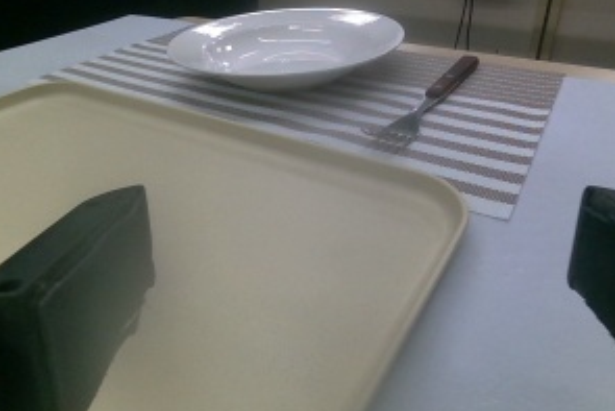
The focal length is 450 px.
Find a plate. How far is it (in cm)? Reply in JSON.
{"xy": [274, 51], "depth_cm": 46.0}
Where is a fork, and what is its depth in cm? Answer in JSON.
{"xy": [395, 136], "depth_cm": 30.6}
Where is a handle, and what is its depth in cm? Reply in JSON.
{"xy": [461, 69], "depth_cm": 38.6}
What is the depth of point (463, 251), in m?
0.21
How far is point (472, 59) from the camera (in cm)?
40.7
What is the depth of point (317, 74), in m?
0.33
